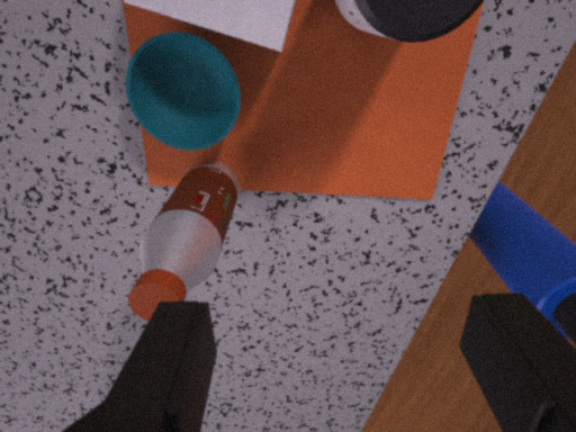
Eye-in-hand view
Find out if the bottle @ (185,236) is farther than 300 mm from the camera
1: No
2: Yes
1
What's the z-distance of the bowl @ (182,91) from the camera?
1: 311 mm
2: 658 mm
1
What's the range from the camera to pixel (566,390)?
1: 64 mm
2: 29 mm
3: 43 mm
1
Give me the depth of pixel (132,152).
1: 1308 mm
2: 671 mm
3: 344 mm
3
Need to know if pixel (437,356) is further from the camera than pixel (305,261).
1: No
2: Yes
2
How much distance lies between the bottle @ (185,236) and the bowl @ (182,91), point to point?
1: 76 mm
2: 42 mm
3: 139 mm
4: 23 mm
3
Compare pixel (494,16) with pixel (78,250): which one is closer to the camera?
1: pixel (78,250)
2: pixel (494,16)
2
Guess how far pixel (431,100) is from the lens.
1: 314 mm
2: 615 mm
1
